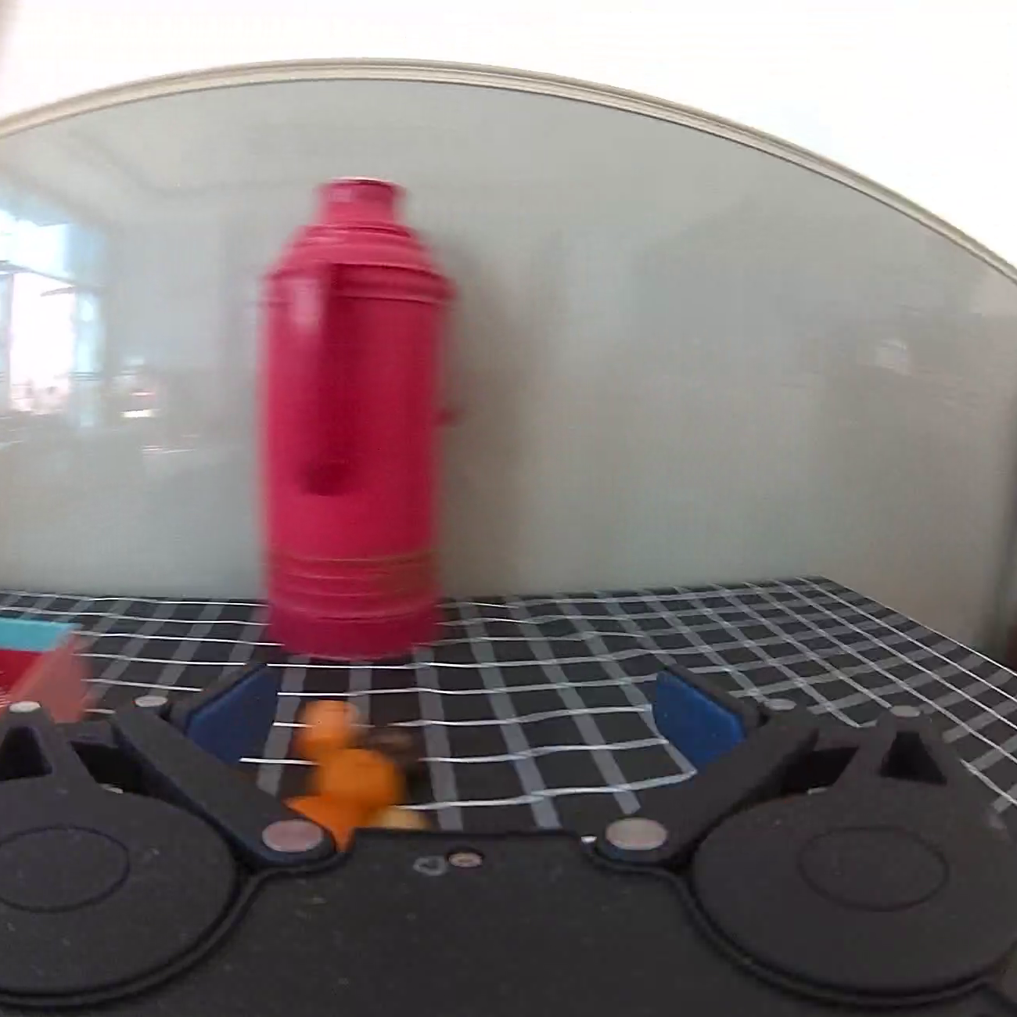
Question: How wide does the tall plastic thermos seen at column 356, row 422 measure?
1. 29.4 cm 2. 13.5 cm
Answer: 2.

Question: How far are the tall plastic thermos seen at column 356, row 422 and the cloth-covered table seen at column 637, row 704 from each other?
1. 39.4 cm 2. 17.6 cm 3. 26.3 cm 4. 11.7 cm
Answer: 3.

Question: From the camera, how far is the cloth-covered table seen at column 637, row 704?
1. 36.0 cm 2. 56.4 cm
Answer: 1.

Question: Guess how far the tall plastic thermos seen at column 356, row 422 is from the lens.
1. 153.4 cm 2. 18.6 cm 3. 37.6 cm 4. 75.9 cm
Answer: 3.

